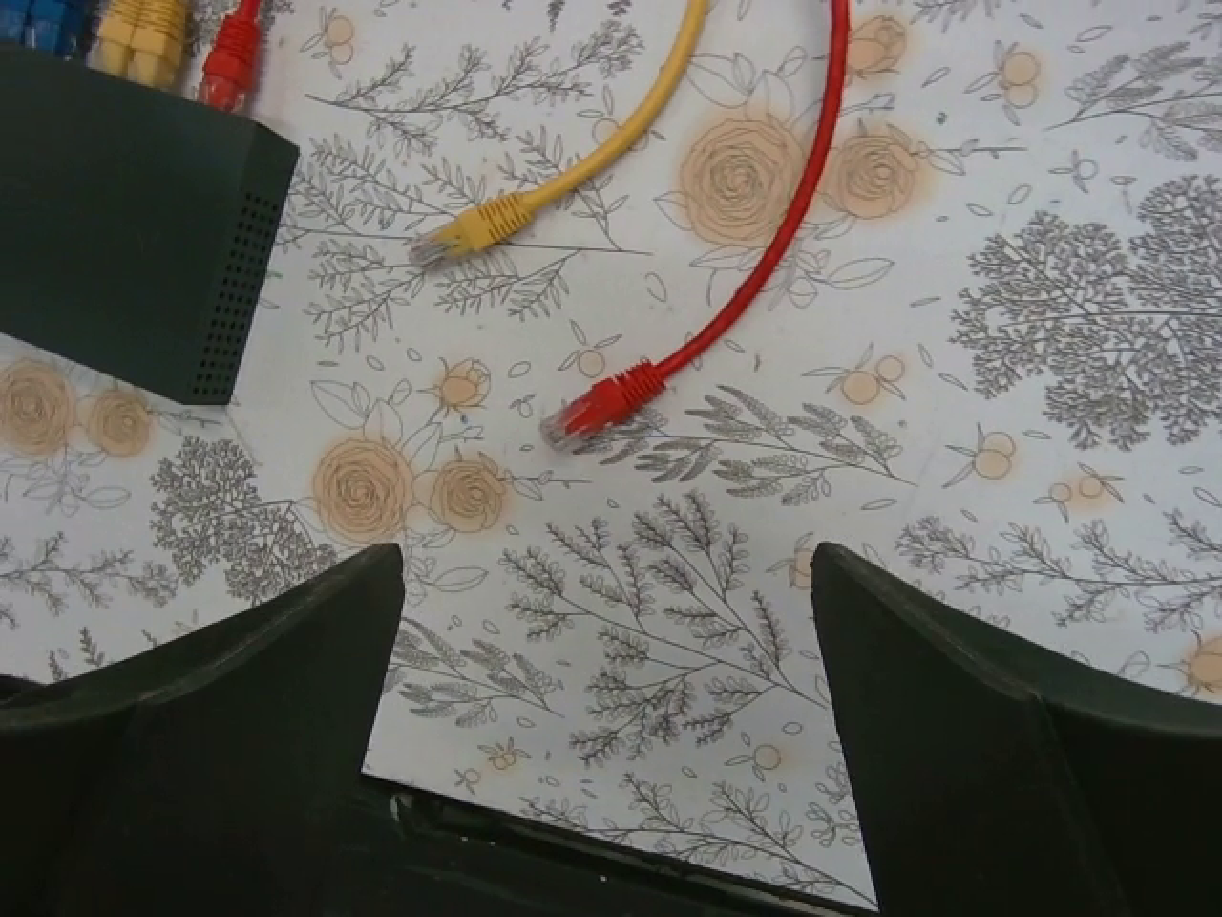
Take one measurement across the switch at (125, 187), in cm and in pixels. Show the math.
Actual size ~ 9.7 cm
Opposite edges: (76, 360), (153, 91)
Size in the image = sqrt((153 - 76)**2 + (360 - 91)**2) = 280 px
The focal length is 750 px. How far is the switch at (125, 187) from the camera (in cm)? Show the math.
Depth = focal length * actual size / size in the image = 750 * 9.7 / 280 = 26.0 cm
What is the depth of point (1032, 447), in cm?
23.5
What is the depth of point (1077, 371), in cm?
23.1
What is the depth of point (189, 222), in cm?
25.2
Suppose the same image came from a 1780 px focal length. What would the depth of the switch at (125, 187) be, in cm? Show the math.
Depth = focal length * actual size / size in the image = 1780 * 9.7 / 280 = 61.7 cm
